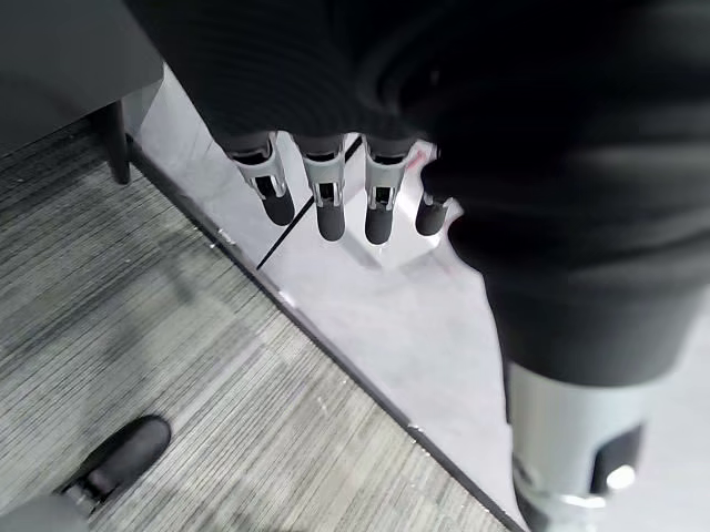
viewer distance to the surface at (199, 152) (cm)	44
camera-to-surface at (72, 360) distance (cm)	48
the surface at (382, 298) observed depth (cm)	42
the surface at (254, 155) distance from viewpoint (cm)	12
